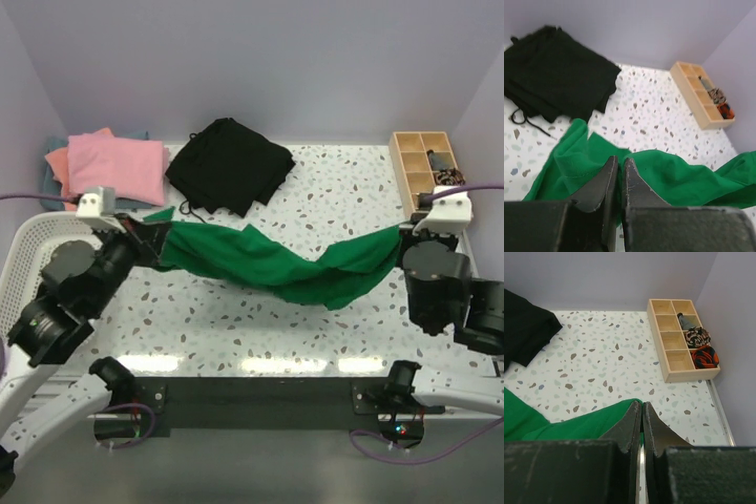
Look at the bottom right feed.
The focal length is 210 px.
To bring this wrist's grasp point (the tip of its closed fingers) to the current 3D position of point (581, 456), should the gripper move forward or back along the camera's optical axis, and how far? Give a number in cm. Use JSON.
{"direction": "back", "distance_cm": 11.6}

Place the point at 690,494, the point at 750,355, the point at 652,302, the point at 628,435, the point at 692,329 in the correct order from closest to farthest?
the point at 690,494
the point at 628,435
the point at 750,355
the point at 692,329
the point at 652,302

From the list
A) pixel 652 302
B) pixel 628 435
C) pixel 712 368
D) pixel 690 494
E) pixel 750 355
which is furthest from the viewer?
pixel 652 302

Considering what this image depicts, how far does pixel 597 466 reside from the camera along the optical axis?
0.03m

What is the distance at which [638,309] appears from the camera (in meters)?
0.79

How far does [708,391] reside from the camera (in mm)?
604

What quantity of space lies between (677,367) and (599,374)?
0.775 feet

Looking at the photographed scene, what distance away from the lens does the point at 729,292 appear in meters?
0.58

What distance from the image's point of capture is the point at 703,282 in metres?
0.71

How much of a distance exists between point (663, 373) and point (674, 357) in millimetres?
62

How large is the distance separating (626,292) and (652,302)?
9.4 centimetres

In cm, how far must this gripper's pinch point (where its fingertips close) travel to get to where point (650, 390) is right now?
44.2

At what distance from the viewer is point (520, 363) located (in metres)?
0.59

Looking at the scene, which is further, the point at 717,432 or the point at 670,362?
the point at 670,362

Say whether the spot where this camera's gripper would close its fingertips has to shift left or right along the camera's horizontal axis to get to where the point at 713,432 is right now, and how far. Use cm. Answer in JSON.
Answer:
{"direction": "right", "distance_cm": 21.6}

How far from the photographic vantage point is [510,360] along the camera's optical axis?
56.5 centimetres

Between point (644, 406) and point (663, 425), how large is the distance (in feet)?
0.12

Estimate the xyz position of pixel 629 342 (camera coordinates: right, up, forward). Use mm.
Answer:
(-2, 117, 675)

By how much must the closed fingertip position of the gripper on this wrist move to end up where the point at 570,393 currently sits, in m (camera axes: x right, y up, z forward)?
(-0.167, -0.021, 0.412)

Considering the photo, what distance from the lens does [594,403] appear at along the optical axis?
553mm

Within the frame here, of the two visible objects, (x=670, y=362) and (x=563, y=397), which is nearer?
(x=563, y=397)

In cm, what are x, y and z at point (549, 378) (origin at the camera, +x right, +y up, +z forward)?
(-21.9, -0.2, 57.8)

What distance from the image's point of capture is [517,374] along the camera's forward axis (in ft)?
1.89

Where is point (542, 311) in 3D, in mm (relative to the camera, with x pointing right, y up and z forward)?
(-253, 192, 614)

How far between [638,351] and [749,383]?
333mm

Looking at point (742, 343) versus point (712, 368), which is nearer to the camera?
point (742, 343)

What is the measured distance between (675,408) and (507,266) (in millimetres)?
619
